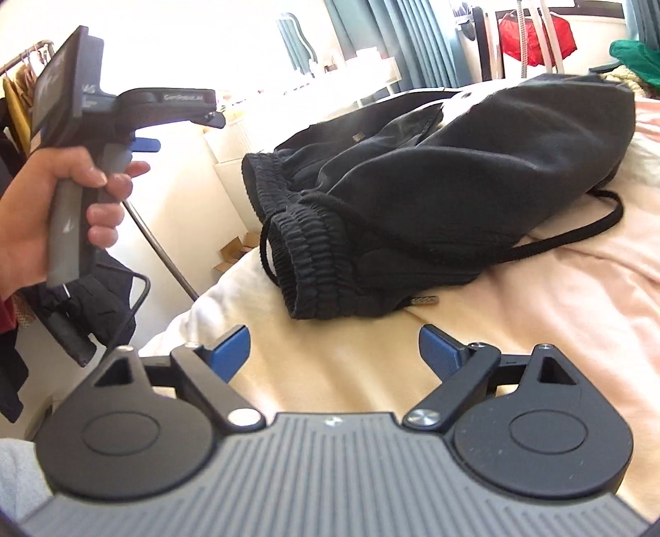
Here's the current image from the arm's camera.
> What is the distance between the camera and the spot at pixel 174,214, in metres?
1.297 m
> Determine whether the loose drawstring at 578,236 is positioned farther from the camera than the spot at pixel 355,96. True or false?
False
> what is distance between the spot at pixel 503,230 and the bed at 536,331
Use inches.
3.0 in
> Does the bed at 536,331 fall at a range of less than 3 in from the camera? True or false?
False
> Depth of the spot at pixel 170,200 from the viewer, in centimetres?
126.8 cm
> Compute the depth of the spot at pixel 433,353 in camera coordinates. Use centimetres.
11.2 cm
